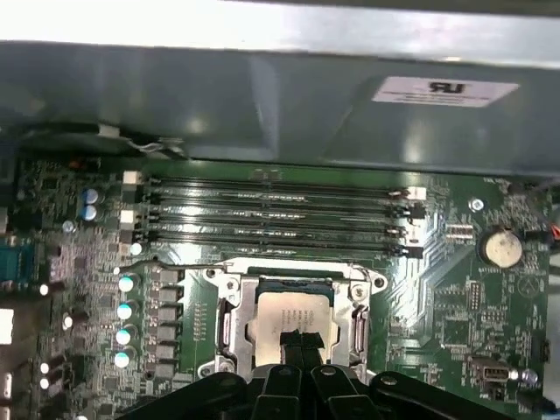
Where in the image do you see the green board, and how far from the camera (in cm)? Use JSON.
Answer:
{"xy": [437, 280], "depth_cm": 19.7}

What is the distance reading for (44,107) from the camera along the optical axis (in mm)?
123

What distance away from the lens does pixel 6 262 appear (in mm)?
190

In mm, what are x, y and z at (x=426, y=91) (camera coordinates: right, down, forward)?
(37, -31, 86)

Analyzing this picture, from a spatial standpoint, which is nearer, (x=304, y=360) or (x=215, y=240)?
(x=304, y=360)

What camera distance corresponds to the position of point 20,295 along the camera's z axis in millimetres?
188

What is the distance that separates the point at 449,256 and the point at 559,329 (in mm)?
80

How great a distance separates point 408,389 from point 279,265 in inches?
4.02

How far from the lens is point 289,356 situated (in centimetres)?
13.8

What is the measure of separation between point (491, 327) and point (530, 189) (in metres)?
0.083

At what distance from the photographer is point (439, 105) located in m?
0.095

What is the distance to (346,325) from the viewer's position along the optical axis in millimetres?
190

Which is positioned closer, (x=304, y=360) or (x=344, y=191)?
(x=304, y=360)

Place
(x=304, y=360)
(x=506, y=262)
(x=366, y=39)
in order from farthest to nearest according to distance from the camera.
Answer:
1. (x=506, y=262)
2. (x=304, y=360)
3. (x=366, y=39)

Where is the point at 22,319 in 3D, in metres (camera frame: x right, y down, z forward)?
(-0.133, 0.054, 0.176)

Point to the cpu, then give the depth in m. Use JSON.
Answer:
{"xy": [282, 317], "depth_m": 0.189}

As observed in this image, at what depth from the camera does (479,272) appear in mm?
197

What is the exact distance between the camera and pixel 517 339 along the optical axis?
0.645ft

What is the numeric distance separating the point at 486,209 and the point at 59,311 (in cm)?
25.3
